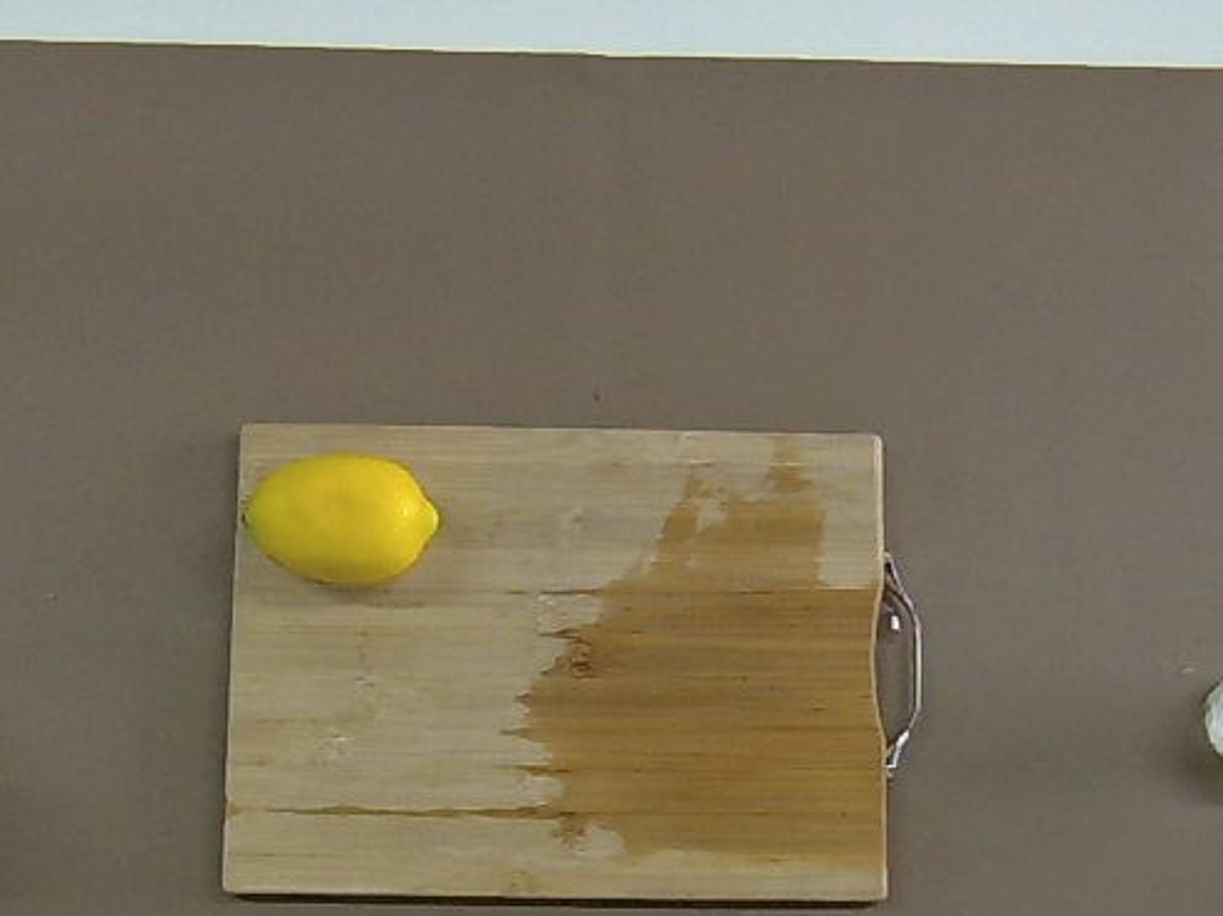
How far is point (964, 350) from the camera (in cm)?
91.1
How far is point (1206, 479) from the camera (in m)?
0.898
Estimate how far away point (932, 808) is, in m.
0.877
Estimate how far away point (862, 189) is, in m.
0.925
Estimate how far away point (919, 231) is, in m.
0.924
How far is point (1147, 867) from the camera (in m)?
0.878
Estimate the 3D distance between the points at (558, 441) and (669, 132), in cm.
19.1
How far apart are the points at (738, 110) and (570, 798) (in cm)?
39.1
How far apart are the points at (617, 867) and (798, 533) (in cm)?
19.6
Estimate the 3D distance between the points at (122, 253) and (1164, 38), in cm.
58.5
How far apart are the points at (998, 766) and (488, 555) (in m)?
0.287
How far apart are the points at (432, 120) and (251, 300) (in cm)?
14.1
